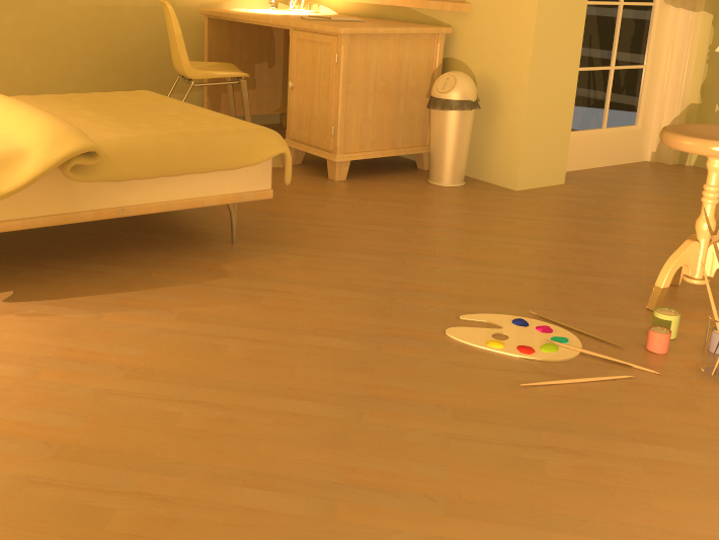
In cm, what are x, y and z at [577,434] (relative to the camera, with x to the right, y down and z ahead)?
(49, 37, 207)

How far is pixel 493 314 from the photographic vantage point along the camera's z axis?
273cm

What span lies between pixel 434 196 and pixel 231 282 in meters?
1.51

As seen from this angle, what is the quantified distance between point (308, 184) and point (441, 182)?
64cm

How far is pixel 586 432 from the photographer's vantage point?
2081mm

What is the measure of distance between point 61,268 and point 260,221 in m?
0.91

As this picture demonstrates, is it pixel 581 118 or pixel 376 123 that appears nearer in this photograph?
pixel 376 123

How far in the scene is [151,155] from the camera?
2846 mm

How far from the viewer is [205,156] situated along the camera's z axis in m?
2.96

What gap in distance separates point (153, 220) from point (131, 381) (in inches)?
56.0

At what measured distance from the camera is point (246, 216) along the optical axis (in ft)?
11.9

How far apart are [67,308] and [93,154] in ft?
1.55

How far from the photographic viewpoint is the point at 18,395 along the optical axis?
206 cm

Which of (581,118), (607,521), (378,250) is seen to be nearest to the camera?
(607,521)

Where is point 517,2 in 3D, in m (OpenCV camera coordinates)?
(0.72, -1.22, 4.12)

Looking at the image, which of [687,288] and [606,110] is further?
[606,110]

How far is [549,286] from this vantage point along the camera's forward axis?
302cm

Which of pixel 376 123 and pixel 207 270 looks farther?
pixel 376 123

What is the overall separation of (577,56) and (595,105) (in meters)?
0.57

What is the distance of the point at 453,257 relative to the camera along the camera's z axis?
3.25m

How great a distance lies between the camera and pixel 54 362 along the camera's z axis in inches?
88.0

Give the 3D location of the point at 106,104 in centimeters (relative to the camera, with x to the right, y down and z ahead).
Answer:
(-99, -65, 346)

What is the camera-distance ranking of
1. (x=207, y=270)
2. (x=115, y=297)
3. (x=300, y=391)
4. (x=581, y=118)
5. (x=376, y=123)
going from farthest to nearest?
(x=581, y=118), (x=376, y=123), (x=207, y=270), (x=115, y=297), (x=300, y=391)
